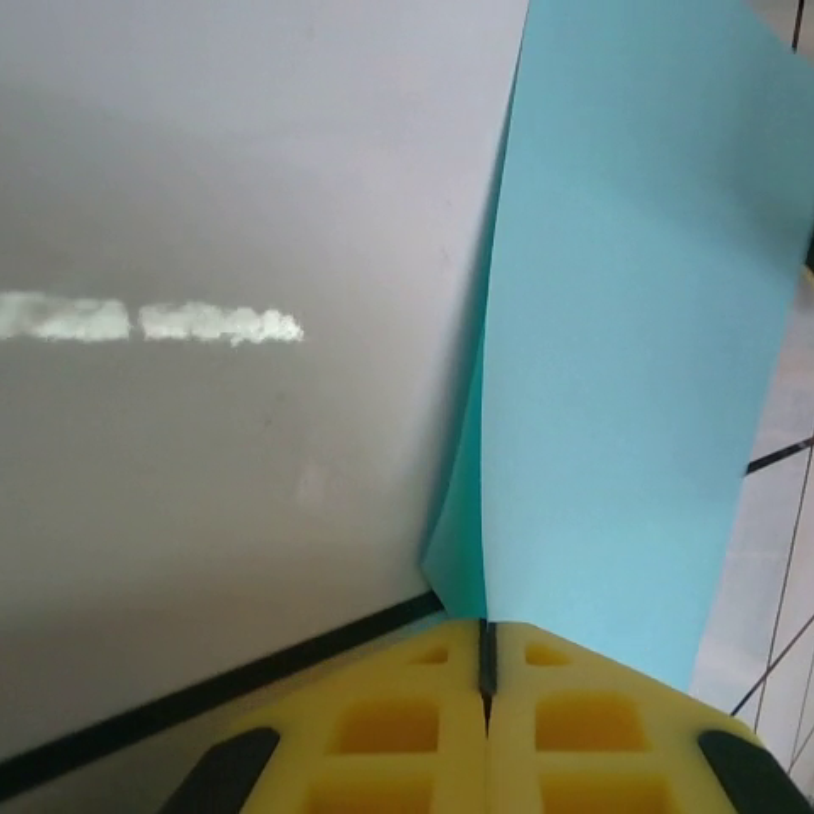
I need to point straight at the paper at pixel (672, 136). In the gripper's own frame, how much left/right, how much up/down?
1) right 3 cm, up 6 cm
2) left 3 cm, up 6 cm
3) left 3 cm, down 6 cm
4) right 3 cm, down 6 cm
1
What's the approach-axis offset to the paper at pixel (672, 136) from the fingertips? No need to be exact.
6 cm
